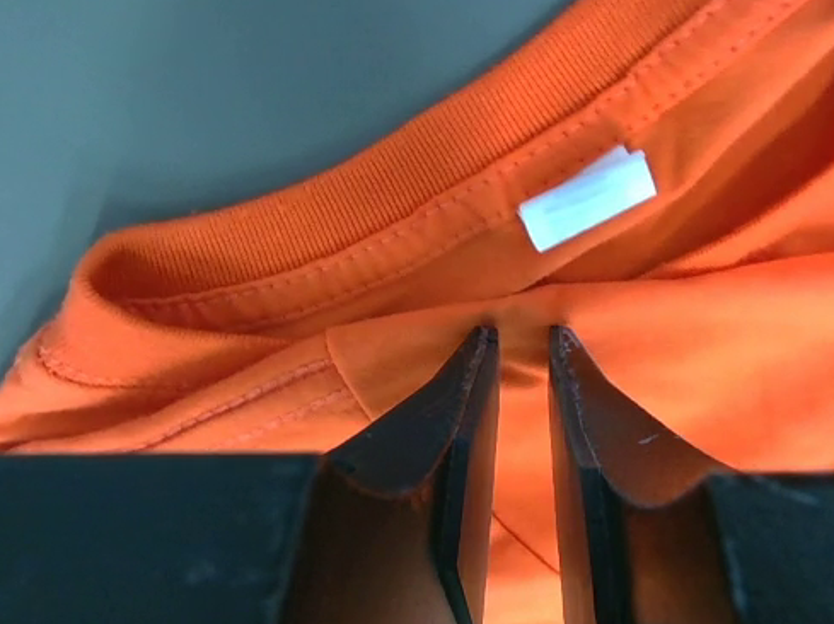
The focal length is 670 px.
How long do you think the small white tag near [616, 181] is? No need to be exact.
3 cm.

Looking at the picture, what's the actual width of the small white tag near [616, 181]? No need to be exact.
1 cm.

From where this photo was taken, how far away is the orange shirt?
[A] 8 cm
[B] 12 cm
[C] 5 cm
B

please estimate depth for the small white tag near [616, 181]
[A] 21 cm
[B] 13 cm
B

